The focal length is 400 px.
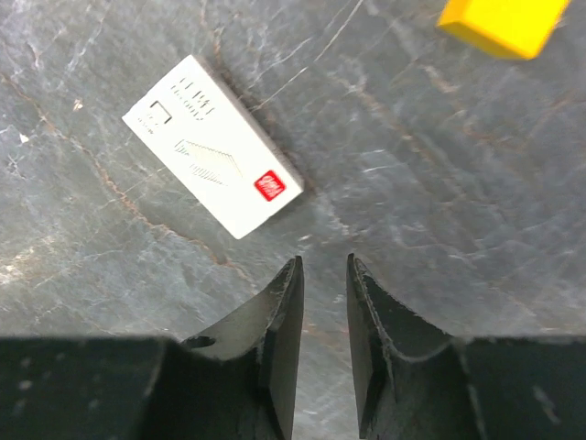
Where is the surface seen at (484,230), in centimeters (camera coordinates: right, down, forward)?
(7.9, 0.4, 15.5)

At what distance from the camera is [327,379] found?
7.41 inches

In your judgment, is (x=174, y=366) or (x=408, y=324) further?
(x=408, y=324)

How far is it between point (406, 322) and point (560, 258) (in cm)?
11.7

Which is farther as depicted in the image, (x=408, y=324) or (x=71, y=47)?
(x=71, y=47)

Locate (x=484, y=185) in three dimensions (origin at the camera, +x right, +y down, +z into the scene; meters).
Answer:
(0.075, -0.013, 0.148)

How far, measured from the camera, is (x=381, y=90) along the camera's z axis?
13.6cm

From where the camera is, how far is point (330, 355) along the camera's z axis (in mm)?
183

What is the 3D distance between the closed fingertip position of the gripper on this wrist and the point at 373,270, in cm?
2.7

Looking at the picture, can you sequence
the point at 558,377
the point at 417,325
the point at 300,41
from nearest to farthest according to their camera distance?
the point at 558,377 → the point at 417,325 → the point at 300,41

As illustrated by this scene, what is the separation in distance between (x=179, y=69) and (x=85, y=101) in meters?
0.04

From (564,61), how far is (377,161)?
73 millimetres

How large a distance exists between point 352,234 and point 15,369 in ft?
0.43

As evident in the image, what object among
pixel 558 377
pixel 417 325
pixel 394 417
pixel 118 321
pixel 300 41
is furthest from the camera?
pixel 118 321

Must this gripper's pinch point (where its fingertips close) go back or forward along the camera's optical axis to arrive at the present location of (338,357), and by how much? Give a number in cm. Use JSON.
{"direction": "forward", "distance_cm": 3.4}

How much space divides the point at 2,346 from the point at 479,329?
0.18 meters

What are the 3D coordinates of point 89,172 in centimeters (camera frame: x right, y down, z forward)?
(-7.5, -1.7, 15.3)

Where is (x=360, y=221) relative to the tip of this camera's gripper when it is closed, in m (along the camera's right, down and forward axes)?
(0.015, -0.017, 0.007)

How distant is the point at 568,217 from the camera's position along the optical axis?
0.497 feet

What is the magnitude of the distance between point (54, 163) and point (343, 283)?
0.391 ft

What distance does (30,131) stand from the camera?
147 mm

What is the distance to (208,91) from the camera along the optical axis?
0.404ft

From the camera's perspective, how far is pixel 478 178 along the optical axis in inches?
5.79

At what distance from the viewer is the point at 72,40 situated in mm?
135

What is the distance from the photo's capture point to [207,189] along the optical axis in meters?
0.14

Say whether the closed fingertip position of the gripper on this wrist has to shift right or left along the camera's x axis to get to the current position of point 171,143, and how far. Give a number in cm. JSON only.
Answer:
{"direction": "left", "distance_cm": 5.0}

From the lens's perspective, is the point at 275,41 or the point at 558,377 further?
the point at 275,41
